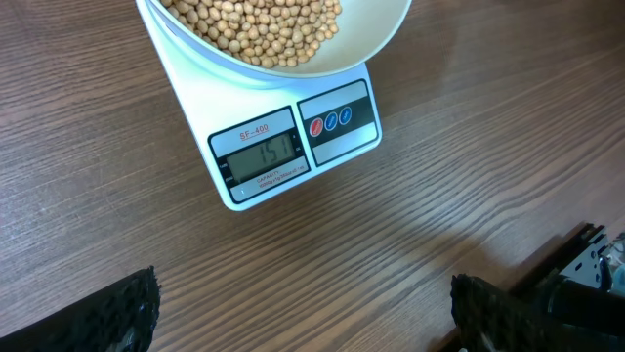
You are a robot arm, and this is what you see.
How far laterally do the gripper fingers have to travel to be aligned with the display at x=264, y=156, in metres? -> left by 0.037 metres
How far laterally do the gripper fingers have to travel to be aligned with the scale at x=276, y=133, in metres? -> left by 0.028 metres
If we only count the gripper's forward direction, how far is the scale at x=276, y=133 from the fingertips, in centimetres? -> approx. 16.2 centimetres
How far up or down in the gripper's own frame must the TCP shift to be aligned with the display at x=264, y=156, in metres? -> down by 0.021 metres
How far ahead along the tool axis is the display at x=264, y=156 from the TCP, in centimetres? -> approx. 15.4 centimetres
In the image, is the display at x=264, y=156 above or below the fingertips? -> above
